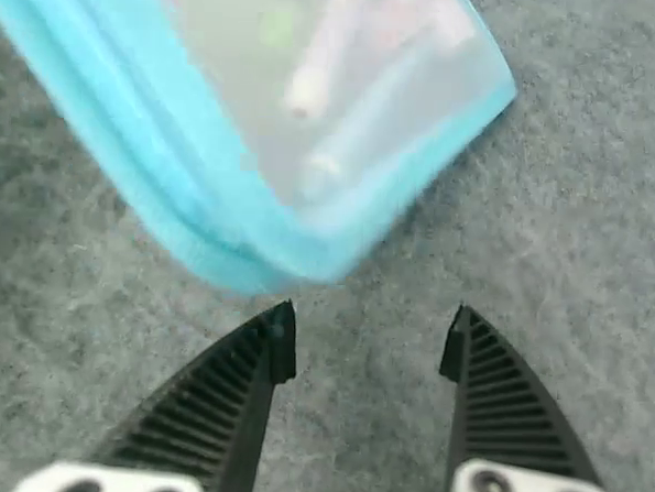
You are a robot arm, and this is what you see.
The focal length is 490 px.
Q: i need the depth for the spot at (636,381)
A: 21.1 centimetres
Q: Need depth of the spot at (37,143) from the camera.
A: 19.4 centimetres
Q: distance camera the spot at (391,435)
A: 18.6 centimetres
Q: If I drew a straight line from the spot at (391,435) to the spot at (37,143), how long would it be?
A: 17.4 centimetres
